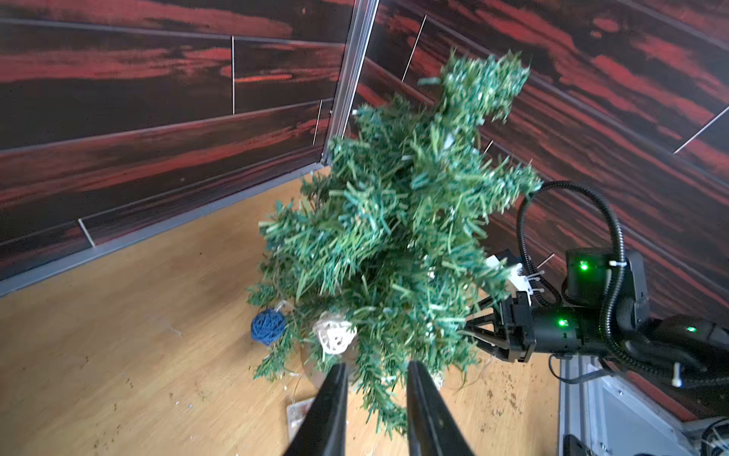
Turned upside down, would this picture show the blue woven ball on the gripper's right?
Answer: yes
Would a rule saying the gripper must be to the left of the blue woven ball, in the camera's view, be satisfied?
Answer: no
